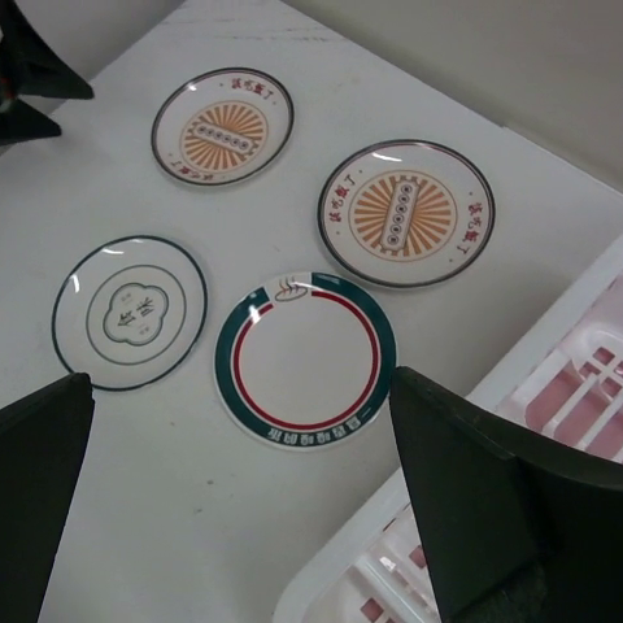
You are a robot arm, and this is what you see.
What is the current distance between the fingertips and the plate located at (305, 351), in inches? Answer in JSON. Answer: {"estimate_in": 14.3}
